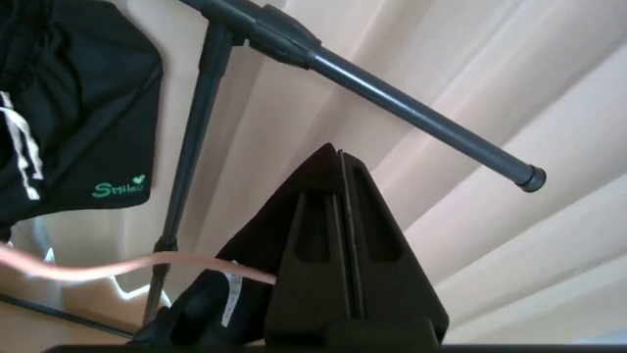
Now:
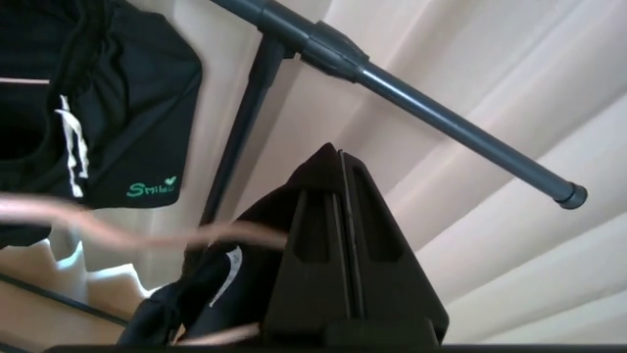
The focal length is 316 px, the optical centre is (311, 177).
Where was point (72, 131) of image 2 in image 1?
[18, 130]
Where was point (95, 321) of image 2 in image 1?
[72, 327]
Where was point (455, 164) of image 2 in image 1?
[425, 152]
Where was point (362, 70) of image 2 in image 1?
[314, 55]
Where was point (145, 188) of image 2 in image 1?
[112, 188]
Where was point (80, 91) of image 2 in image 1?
[24, 87]
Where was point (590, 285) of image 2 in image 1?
[560, 266]
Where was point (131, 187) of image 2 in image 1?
[97, 188]
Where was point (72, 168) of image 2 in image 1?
[23, 169]
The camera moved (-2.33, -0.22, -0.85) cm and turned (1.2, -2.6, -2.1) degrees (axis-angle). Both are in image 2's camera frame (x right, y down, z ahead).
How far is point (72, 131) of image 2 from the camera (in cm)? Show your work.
Same point in image 1: (18, 130)
Lens distortion: small
Without the rotation = (18, 130) rotated by (-1.2, 2.6, 2.1) degrees = (46, 128)
Disparity in x = 46 − 72 = -26 px
Pixels from centre = 46 − 311 = -265 px
Depth = (focal length × move right − pixels from centre × move ahead) ÷ disparity = (316 × (-2.33) − (-265) × (-0.85)) ÷ (-26) = (-736.28 − 225.25) ÷ (-26) = -961.53 ÷ (-26) = 37.0 cm
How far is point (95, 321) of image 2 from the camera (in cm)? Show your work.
Same point in image 1: (72, 327)
Lens distortion: small
Without the rotation = (72, 327) rotated by (-1.2, 2.6, 2.1) degrees = (86, 322)
Disparity in x = 86 − 95 = -9 px, too small to triangulate
Estimated depth ≈ 99.8 cm
